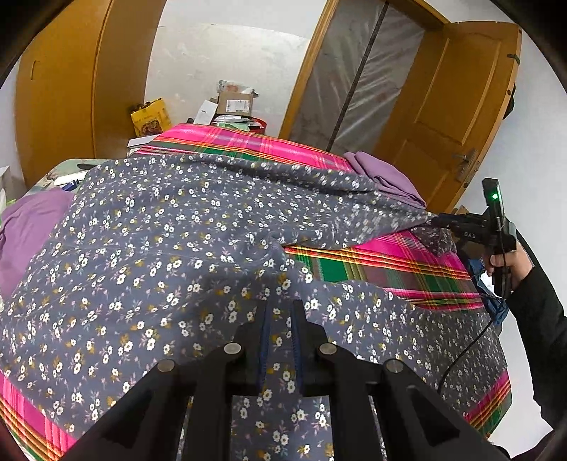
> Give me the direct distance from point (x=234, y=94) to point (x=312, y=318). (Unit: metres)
Roughly 1.243 m
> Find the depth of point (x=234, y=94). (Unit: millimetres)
Roughly 971 mm
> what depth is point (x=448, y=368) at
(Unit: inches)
Roughly 7.2 in
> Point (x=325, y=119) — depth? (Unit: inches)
Roughly 55.9 in
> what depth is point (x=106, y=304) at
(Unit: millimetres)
Roughly 136 mm
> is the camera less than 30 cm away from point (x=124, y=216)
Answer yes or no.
Yes
